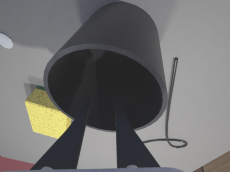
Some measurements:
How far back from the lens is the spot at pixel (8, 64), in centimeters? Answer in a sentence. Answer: From the viewpoint of this photo, the spot at pixel (8, 64) is 22.5 centimeters away.
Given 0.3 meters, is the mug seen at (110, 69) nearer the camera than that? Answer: Yep.
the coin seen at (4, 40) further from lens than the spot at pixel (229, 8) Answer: Yep.
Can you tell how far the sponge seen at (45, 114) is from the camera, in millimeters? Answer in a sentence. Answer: The sponge seen at (45, 114) sits 236 millimeters from the camera.
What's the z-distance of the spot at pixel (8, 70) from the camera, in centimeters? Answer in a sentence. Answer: The range from the camera to the spot at pixel (8, 70) is 23.5 centimeters.
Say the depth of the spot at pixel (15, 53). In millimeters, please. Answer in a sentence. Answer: Seen from the camera, the spot at pixel (15, 53) lies at a depth of 207 millimeters.
